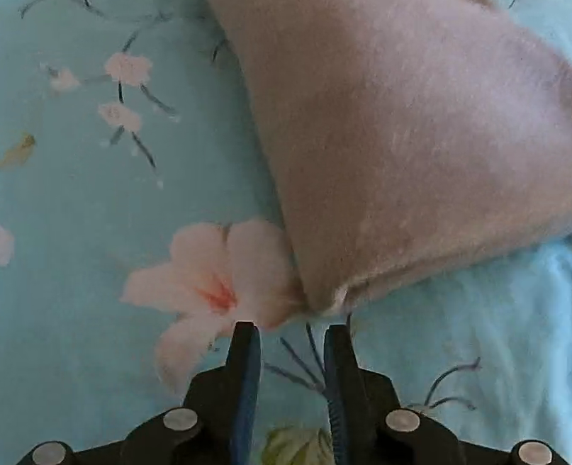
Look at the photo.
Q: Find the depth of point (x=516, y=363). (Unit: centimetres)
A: 15.6 centimetres.
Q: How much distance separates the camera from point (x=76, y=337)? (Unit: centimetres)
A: 12.6 centimetres.
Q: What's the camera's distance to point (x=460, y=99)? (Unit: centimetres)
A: 17.3 centimetres.
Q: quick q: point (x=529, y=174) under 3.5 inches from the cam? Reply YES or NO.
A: NO.
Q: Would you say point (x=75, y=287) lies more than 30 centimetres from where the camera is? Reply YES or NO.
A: NO.
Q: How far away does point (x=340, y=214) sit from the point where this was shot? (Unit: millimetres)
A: 143 millimetres.
